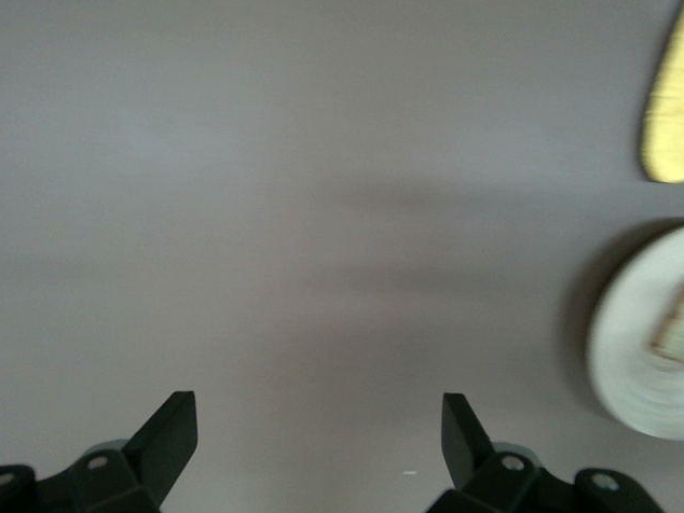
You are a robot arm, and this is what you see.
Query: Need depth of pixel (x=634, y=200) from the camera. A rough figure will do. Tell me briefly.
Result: The distance between the lens and pixel (x=634, y=200) is 53 centimeters.
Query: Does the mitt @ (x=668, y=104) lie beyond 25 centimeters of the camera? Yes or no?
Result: yes
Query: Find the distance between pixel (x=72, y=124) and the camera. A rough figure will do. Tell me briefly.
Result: Pixel (x=72, y=124) has a depth from the camera of 44 centimeters.
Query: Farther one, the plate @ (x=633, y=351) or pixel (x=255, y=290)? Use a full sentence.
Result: Checking the plate @ (x=633, y=351) against pixel (x=255, y=290), the farther from the camera turns out to be the plate @ (x=633, y=351).
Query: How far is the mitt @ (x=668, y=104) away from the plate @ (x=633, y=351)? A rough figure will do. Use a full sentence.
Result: The straight-line distance between the mitt @ (x=668, y=104) and the plate @ (x=633, y=351) is 33 centimeters.
